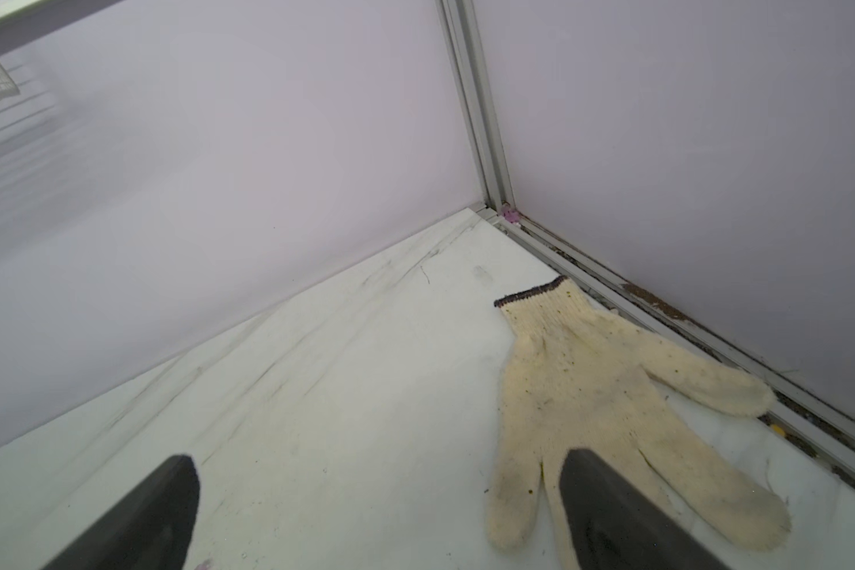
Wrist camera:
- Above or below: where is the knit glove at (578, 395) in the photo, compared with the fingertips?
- above
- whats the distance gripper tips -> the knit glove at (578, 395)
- 0.233 m
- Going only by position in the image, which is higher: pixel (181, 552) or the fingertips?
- the fingertips
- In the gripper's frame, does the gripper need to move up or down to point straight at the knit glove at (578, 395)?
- down
